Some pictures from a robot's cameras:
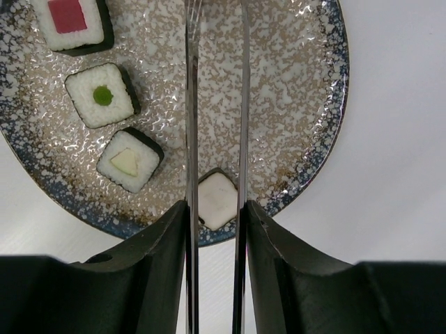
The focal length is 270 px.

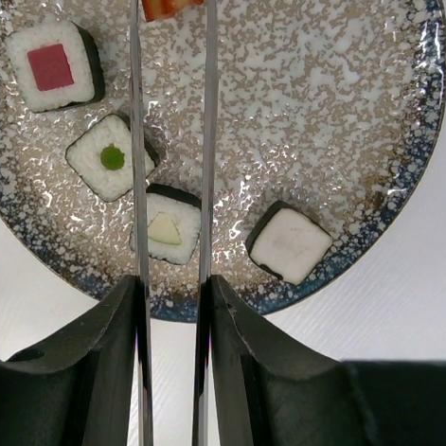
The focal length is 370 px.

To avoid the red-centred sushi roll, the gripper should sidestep right.
